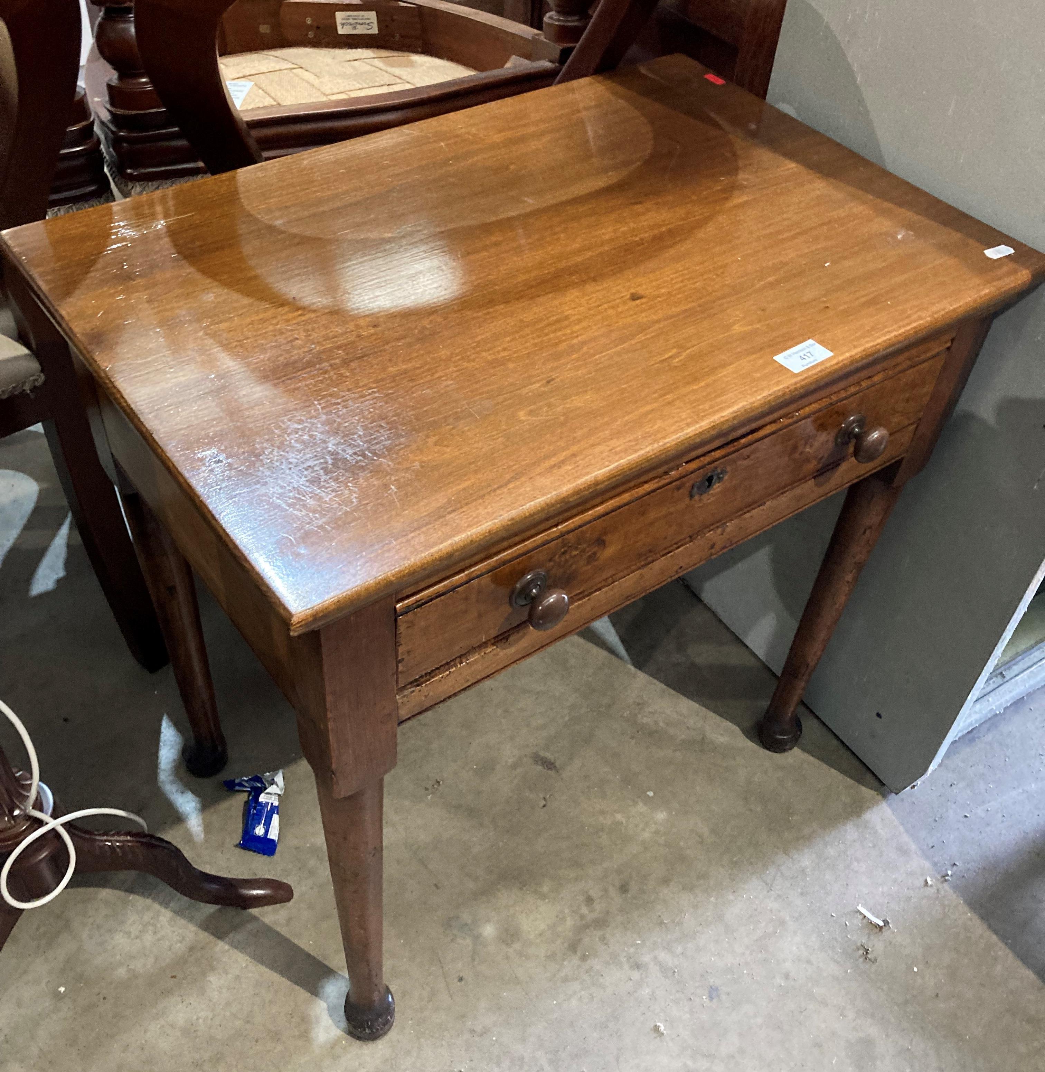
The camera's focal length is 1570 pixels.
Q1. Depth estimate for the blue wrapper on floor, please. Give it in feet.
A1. 6.2 ft

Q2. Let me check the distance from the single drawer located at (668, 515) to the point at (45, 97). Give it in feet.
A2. 2.6 ft

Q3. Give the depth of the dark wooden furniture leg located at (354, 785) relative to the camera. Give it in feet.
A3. 4.6 ft

